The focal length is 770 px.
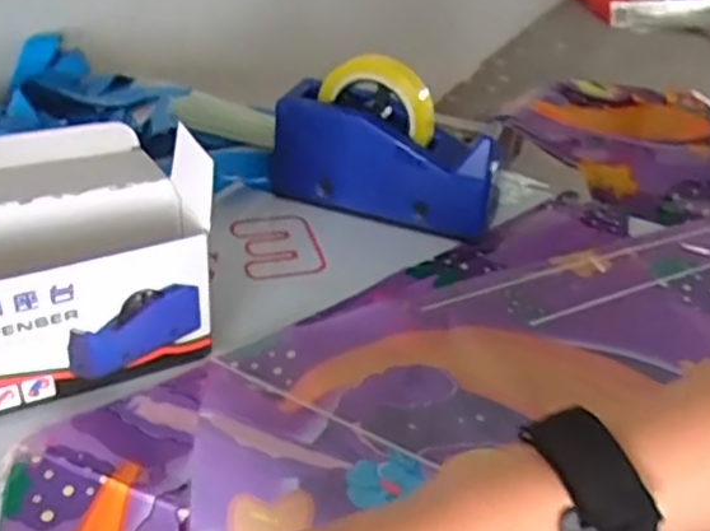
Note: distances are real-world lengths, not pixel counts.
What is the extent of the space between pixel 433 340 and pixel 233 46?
1.771 m

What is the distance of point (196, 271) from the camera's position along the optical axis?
49.2 cm

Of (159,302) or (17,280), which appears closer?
(17,280)

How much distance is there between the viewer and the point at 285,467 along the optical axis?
426mm

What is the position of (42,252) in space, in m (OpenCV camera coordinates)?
(-0.208, -0.008, 0.509)

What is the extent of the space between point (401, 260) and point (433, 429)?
0.727ft

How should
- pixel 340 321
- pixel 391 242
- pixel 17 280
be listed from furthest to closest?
1. pixel 391 242
2. pixel 340 321
3. pixel 17 280

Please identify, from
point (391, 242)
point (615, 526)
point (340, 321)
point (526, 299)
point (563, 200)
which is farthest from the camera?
point (563, 200)

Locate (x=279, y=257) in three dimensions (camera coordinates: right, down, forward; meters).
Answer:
(-0.065, -0.007, 0.653)

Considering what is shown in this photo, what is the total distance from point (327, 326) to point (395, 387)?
0.069 metres

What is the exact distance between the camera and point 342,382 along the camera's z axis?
1.683 ft

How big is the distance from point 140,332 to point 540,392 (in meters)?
0.273

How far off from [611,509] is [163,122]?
0.663 m

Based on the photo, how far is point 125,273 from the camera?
0.468 metres

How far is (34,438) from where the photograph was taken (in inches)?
18.09

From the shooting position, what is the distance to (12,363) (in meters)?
0.462

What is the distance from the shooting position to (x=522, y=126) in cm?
100.7

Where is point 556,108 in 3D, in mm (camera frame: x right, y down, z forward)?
(277, -215, 1051)

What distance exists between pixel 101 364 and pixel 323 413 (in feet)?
0.482

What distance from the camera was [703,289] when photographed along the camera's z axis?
2.122 feet

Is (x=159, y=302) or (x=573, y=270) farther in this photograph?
(x=573, y=270)

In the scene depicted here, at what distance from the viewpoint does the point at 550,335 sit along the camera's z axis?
0.584 m

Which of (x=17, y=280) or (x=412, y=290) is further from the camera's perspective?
(x=412, y=290)
